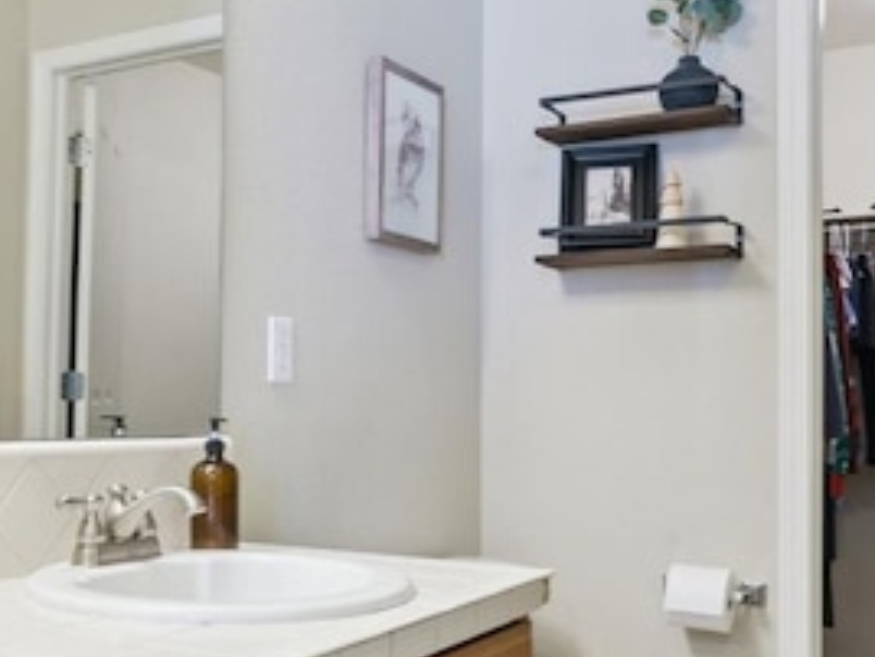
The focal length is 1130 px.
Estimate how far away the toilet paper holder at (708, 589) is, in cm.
240.0
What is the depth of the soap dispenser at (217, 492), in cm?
182.6
